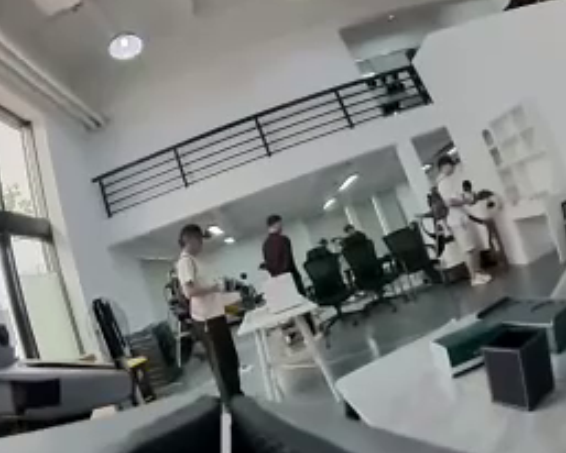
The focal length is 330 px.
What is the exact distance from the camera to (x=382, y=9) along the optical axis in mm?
5755

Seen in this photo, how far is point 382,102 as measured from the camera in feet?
18.707

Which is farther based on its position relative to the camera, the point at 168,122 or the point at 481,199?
the point at 168,122

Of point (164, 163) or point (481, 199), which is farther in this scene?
point (164, 163)

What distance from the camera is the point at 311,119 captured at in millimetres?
5597

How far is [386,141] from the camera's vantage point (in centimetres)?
551.6

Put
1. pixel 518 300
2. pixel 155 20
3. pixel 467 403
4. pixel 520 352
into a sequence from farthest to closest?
pixel 155 20
pixel 518 300
pixel 467 403
pixel 520 352

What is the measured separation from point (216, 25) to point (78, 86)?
283.1 centimetres

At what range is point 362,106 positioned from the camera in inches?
222.23

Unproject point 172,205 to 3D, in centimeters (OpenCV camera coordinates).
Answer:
(-185.9, -36.3, 541.8)

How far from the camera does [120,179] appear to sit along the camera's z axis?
5.433m

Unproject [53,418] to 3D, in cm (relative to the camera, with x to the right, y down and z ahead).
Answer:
(-15.7, 13.9, 18.0)

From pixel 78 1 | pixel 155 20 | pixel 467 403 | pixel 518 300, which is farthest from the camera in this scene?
pixel 155 20

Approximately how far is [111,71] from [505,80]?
6464 mm

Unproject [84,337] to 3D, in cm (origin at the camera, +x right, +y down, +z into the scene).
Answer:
(-271.4, 157.0, 395.8)

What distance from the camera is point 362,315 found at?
4.849 m

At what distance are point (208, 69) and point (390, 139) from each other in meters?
3.425

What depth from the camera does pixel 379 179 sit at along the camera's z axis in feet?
21.239

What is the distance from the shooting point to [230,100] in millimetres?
5571

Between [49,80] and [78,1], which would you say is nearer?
[78,1]

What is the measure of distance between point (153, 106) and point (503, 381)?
6188 millimetres

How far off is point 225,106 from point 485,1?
6.112m

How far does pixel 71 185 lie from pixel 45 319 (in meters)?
2.173
